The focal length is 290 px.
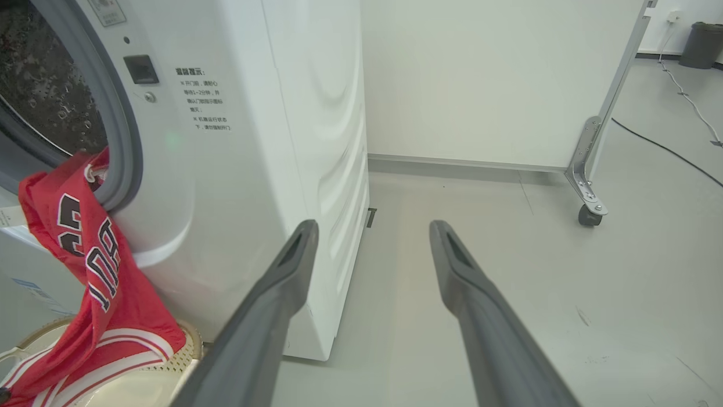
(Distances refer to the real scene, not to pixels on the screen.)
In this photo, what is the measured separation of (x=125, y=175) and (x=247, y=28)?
0.200m

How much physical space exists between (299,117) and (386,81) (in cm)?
53.5

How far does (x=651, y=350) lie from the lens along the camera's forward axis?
44.4 cm

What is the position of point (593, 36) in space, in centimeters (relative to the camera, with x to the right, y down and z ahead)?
(50.2, -36.3, 62.1)

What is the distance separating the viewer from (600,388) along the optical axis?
15.93 inches

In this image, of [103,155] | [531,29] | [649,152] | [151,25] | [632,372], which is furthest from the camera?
[649,152]

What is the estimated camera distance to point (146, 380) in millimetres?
362

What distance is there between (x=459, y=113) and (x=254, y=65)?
26.03 inches

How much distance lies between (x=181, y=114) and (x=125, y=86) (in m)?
0.063

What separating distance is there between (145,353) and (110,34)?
36.7 cm

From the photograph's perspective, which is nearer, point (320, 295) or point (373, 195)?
point (320, 295)

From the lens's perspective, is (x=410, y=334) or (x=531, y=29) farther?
(x=531, y=29)

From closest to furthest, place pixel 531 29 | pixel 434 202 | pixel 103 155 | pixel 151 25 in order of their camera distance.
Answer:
pixel 151 25, pixel 103 155, pixel 531 29, pixel 434 202

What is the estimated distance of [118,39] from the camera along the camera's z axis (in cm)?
20.4

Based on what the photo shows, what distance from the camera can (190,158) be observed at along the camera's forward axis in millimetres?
232

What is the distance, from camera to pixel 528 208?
768mm

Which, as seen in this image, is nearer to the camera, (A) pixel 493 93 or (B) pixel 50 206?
(B) pixel 50 206

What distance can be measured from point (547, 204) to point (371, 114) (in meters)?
0.545

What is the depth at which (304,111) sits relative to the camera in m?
0.298

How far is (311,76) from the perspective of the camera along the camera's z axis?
1.029 ft

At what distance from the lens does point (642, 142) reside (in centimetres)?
107.8

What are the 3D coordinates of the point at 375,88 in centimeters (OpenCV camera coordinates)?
(3.4, -30.2, 76.7)

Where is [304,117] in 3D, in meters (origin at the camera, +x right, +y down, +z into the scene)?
(-0.060, -0.088, 0.299)
